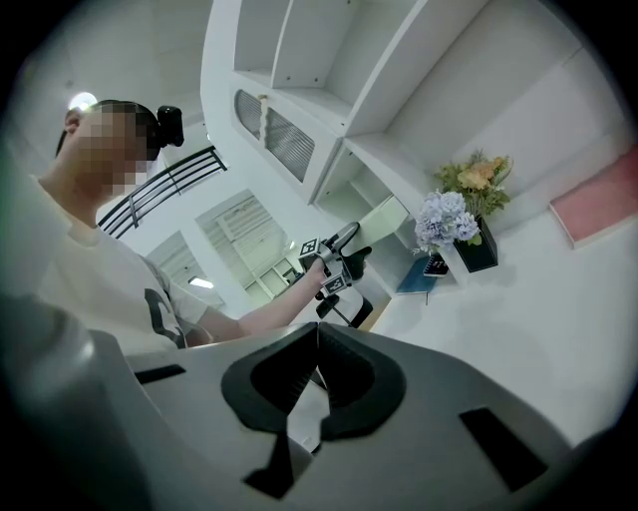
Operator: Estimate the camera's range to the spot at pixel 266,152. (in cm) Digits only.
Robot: 53.5
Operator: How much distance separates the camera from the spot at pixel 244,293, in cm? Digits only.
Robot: 142.2
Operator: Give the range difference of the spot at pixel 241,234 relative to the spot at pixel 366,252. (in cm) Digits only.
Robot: 234.2
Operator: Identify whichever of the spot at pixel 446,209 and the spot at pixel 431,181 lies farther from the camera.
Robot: spot at pixel 431,181
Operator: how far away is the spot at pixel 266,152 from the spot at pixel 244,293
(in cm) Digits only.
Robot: 134.6
